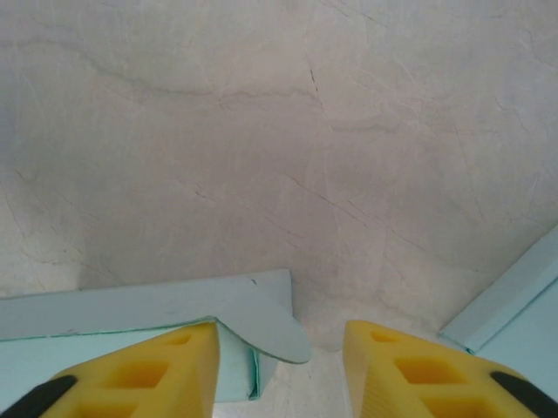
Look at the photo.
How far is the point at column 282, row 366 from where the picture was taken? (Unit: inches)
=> 8.4 inches.
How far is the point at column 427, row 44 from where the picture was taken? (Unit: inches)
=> 9.1 inches.
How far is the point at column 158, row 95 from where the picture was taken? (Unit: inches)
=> 10.2 inches.
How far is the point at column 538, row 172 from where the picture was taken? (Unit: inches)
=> 8.1 inches.
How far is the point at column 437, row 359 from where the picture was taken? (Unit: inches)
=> 2.7 inches.
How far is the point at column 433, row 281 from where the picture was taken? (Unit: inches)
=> 8.1 inches.
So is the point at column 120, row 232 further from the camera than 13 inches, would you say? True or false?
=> False.
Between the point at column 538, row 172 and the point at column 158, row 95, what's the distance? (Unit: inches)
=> 10.4 inches.
